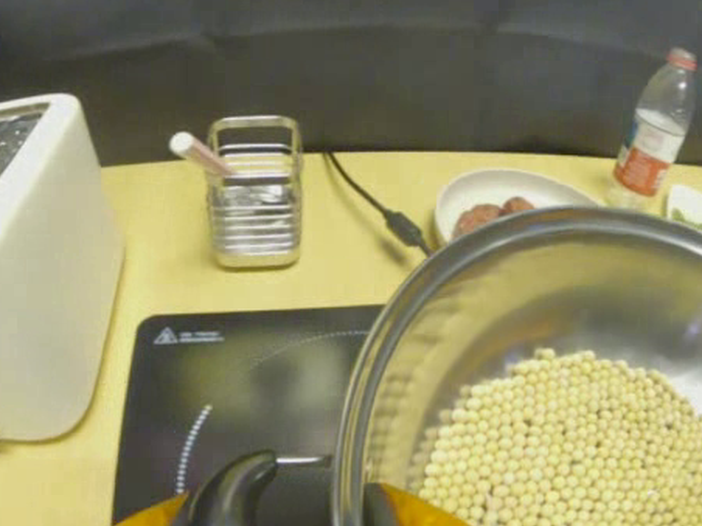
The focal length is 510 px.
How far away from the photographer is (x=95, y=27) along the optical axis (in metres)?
0.39

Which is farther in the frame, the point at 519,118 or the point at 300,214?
the point at 519,118

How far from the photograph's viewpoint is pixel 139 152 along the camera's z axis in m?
0.52

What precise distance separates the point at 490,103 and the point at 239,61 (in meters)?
0.30

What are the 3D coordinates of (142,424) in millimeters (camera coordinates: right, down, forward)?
(-117, 106, 251)

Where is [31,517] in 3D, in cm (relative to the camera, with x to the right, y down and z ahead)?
(-20.0, 19.1, 23.2)

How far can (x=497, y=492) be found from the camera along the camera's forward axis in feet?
0.65

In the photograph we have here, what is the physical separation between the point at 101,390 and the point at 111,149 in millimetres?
330

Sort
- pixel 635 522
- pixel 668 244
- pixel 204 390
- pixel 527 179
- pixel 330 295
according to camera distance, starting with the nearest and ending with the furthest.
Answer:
pixel 635 522, pixel 668 244, pixel 204 390, pixel 330 295, pixel 527 179

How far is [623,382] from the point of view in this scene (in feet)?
0.80

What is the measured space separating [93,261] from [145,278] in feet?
0.25

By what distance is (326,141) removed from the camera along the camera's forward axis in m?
0.56

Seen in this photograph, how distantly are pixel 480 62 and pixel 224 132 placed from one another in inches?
12.19

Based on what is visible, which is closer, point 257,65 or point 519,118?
point 257,65

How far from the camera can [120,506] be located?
210 millimetres

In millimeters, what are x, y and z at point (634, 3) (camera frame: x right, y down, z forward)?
(366, -357, 457)

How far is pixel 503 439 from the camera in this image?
0.712 ft

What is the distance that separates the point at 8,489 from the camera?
244 millimetres

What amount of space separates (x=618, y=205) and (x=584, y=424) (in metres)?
0.42

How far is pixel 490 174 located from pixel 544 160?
149mm

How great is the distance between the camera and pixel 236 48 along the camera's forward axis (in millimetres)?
452

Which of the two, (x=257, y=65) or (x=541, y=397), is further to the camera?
(x=257, y=65)

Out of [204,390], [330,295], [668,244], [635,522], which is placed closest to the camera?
[635,522]
